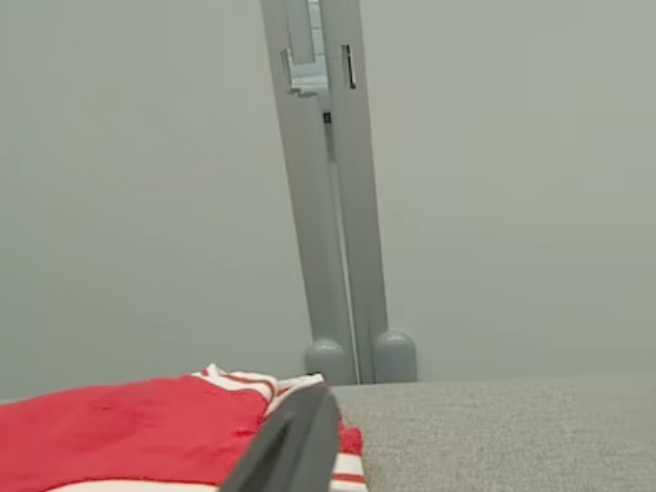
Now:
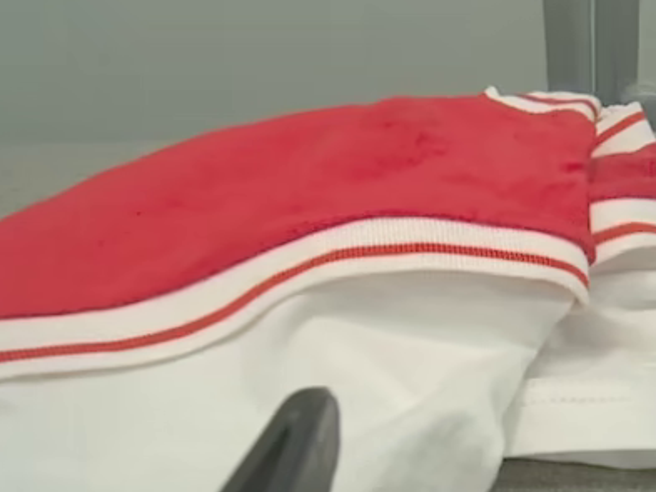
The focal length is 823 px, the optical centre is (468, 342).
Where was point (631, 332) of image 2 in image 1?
out of view
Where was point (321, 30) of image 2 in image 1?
[104, 296]
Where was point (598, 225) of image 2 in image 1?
hidden
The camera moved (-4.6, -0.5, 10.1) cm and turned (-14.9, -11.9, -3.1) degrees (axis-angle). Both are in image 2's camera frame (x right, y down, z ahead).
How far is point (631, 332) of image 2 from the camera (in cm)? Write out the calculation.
Same point in image 1: out of view, so can't triangulate
Depth ≈ 20.3 cm
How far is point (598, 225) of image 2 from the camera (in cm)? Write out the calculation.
Same point in image 1: hidden, so can't triangulate
Depth ≈ 20.4 cm
